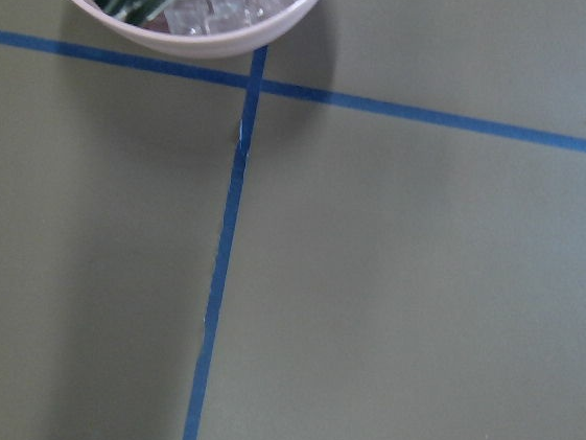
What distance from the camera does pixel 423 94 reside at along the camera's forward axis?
0.37 m

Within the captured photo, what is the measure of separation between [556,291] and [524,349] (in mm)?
51

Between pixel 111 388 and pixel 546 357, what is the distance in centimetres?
32.5

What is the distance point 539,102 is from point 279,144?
8.12 inches

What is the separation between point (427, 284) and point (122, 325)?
22.8 cm

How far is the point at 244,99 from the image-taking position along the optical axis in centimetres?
36.7

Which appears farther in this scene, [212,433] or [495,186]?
[495,186]

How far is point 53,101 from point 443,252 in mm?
313

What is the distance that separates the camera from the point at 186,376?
1.152ft

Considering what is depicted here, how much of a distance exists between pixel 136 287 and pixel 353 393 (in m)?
0.18

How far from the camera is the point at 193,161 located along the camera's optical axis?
0.36 m

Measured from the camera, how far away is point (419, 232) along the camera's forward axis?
36.7cm

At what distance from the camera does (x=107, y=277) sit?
0.35 metres

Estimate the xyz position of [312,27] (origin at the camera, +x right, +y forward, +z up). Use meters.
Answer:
(0.015, 0.373, 0.148)

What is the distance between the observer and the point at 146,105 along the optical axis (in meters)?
0.36

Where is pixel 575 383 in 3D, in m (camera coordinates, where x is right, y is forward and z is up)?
(0.215, 0.365, -0.124)

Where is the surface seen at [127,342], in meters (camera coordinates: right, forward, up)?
(-0.120, 0.351, -0.089)

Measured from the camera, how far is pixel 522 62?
379 mm

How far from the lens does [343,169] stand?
367 mm

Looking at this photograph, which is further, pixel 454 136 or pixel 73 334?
pixel 454 136
